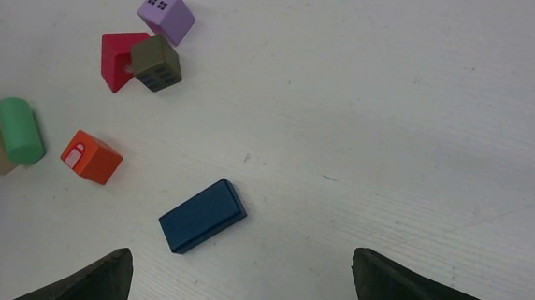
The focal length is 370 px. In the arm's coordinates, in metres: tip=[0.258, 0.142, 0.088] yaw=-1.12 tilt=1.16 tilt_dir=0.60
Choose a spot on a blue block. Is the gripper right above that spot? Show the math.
Blue block: at (209, 212)
Going straight down, the gripper lands at: (296, 268)
Gap right in the picture ≈ -0.057 m
Gap up in the picture ≈ 0.039 m
Picture right, in the arm's axes = (cos(yaw), sin(yaw)) = (cos(-1.12), sin(-1.12)) = (0.436, -0.900)
Picture up, in the arm's axes = (-sin(yaw), cos(yaw)) = (0.900, 0.436)
Move = gap right * picture right + gap up * picture up = -0.057 * (0.436, -0.900) + 0.039 * (0.900, 0.436) = (0.010, 0.068) m
Target = tip + move = (0.258, 0.142) + (0.010, 0.068) = (0.268, 0.210) m
Distance to move = sqrt(0.010^2 + 0.068^2) = 0.069 m
Lined up (within 0.02 m)? 0.069 >= 0.02, so no
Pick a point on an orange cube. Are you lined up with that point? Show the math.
Orange cube: at (89, 156)
Going straight down, the gripper lands at: (296, 268)
Gap right in the picture ≈ -0.154 m
Gap up in the picture ≈ 0.088 m
Picture right, in the arm's axes = (cos(yaw), sin(yaw)) = (cos(-1.12), sin(-1.12)) = (0.436, -0.900)
Picture up, in the arm's axes = (-sin(yaw), cos(yaw)) = (0.900, 0.436)
Move = gap right * picture right + gap up * picture up = -0.154 * (0.436, -0.900) + 0.088 * (0.900, 0.436) = (0.012, 0.177) m
Target = tip + move = (0.258, 0.142) + (0.012, 0.177) = (0.270, 0.319) m
Distance to move = sqrt(0.012^2 + 0.177^2) = 0.177 m
Lined up (within 0.02 m)? 0.177 >= 0.02, so no
